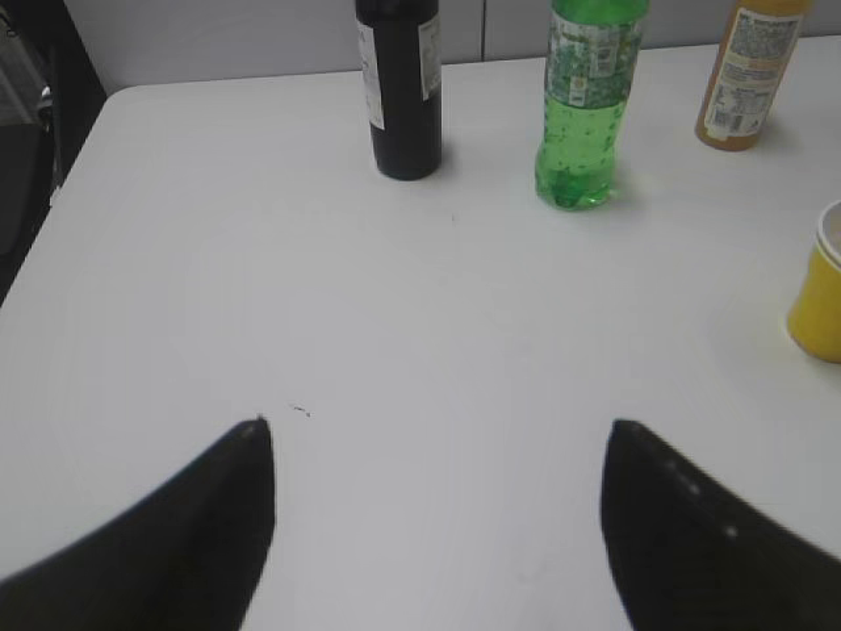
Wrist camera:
<question>Is the sprite left or right of the robot hand?
A. right
B. left</question>
<answer>A</answer>
<question>Please say distance from gripper finger tip until the paper cup.
A. 18 cm
B. 10 cm
C. 33 cm
D. 6 cm</question>
<answer>C</answer>
<question>how far away is the sprite from the camera in this shot
A. 43 cm
B. 24 cm
C. 134 cm
D. 75 cm</question>
<answer>A</answer>
<question>In this camera frame, is the sprite above or below where the gripper is pointing, i.e. should it move up or down?
A. up
B. down</question>
<answer>A</answer>
